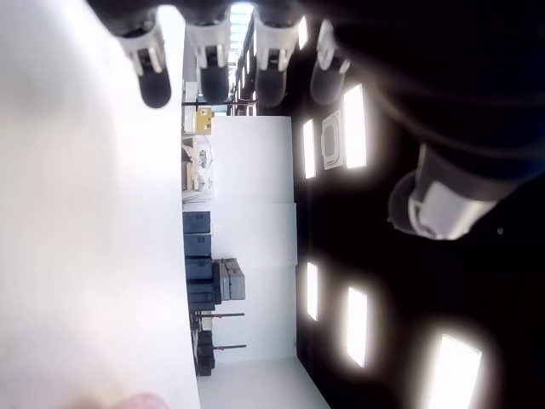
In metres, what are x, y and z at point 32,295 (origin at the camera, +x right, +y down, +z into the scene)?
(-0.076, 0.027, 0.089)

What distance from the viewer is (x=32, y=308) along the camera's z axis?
88 mm

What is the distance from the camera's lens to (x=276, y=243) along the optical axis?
426.9 cm

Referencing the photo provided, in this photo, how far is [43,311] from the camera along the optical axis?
0.094 meters

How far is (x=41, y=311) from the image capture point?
93mm

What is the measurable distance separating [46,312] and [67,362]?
0.081 feet

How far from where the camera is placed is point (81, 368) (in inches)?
4.60

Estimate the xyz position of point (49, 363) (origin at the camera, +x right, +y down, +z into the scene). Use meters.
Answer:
(-0.075, 0.052, 0.092)

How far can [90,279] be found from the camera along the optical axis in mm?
141

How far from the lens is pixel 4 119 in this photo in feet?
0.243

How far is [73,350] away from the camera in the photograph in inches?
4.46

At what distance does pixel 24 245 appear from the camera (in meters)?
0.087

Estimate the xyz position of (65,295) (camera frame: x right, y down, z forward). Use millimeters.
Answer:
(-78, 32, 113)
